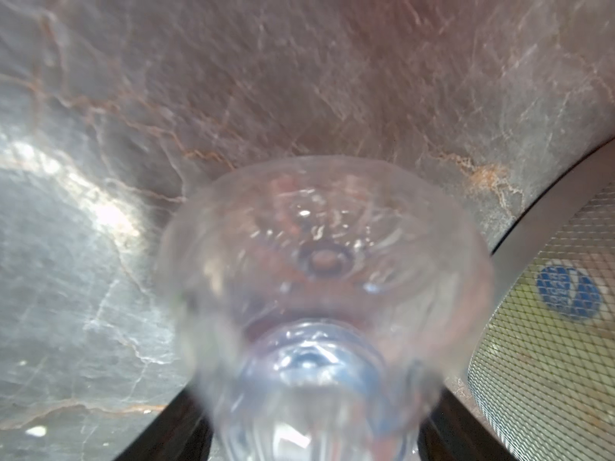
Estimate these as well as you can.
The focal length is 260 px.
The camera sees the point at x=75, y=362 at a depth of 97 mm.
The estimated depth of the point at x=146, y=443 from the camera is 63 mm.
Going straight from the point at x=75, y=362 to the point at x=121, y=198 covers 66 mm.
